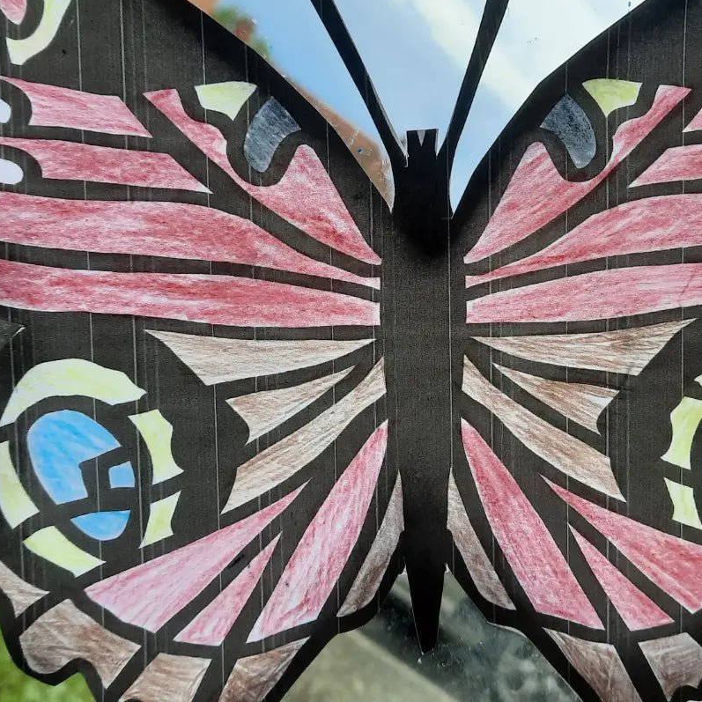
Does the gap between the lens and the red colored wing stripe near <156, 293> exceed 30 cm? no
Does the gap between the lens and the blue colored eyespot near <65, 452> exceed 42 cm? no
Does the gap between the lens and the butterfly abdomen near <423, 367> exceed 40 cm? no
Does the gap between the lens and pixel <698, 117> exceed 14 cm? yes
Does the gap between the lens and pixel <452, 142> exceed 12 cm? yes
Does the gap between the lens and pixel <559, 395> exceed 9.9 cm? yes
